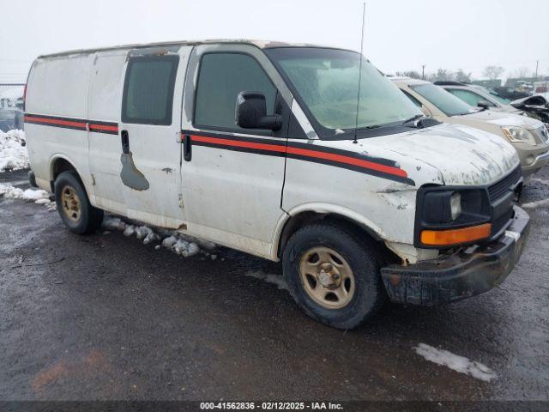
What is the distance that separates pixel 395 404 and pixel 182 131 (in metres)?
2.72

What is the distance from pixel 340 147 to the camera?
3.10m

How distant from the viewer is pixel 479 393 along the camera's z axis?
2.75 m

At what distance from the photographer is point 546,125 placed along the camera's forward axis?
36.0ft

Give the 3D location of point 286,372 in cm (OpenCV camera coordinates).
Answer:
(8, 110, 298)

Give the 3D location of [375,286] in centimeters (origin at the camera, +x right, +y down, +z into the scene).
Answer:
(70, 56, 312)

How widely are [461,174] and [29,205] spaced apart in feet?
22.0

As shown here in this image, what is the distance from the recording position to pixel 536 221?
597 cm

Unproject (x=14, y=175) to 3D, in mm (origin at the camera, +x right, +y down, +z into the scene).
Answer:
(-5538, -648, 9562)

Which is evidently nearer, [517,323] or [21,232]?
[517,323]

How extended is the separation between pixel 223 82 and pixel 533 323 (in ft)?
10.3

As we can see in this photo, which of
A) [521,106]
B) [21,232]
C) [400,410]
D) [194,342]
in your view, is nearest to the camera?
[400,410]

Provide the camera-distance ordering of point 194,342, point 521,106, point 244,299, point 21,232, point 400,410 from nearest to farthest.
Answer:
1. point 400,410
2. point 194,342
3. point 244,299
4. point 21,232
5. point 521,106

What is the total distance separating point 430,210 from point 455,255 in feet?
1.44

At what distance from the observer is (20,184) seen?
338 inches

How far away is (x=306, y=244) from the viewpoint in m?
3.38

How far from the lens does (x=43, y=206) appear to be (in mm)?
7156

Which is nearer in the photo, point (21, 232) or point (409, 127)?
point (409, 127)

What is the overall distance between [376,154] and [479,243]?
3.04 feet

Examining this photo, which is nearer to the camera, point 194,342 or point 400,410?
point 400,410

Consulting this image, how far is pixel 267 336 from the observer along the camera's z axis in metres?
3.39

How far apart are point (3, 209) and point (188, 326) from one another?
16.4 ft

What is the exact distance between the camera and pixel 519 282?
4.21 meters
